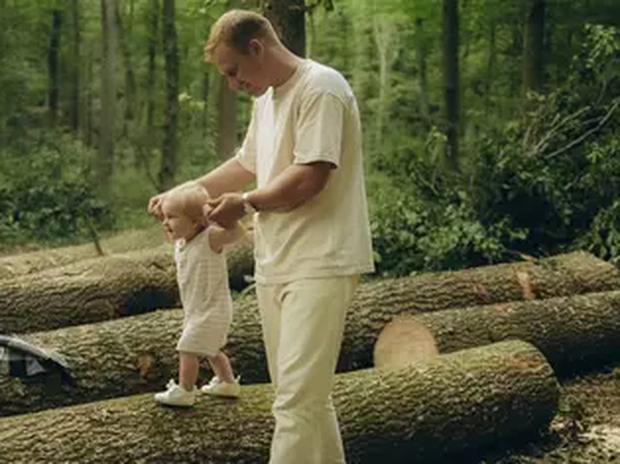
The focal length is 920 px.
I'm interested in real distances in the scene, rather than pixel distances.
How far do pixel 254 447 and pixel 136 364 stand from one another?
1.28 meters

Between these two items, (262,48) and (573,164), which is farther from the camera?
(573,164)

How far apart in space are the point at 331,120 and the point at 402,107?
93.3 ft

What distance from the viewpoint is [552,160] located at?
10644mm

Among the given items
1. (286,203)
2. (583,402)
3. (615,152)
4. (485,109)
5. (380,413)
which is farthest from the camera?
(485,109)

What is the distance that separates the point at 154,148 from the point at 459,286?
2445cm

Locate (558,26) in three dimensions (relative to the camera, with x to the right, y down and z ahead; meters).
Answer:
(4.82, -4.01, 18.14)

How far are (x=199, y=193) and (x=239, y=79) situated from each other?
556 mm

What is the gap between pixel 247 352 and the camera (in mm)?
6009

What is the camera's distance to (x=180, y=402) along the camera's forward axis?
4.43 m

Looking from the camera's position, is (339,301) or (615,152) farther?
(615,152)

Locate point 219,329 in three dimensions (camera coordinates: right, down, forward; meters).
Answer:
(-0.43, 0.46, 4.30)

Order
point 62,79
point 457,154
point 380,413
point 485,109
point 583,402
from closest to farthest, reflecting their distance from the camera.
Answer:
1. point 380,413
2. point 583,402
3. point 457,154
4. point 485,109
5. point 62,79

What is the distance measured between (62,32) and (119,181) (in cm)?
813

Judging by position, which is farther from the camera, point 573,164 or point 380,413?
point 573,164

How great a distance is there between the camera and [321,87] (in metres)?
3.72

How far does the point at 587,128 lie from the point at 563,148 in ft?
1.94

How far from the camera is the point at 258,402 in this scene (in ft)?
15.4

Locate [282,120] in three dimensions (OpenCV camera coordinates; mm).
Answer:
(-116, -465, 3843)

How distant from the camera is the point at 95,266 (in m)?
8.11

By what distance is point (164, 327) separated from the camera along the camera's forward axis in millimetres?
5729

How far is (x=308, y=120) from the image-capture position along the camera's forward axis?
3725 mm

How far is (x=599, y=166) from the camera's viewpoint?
33.2ft
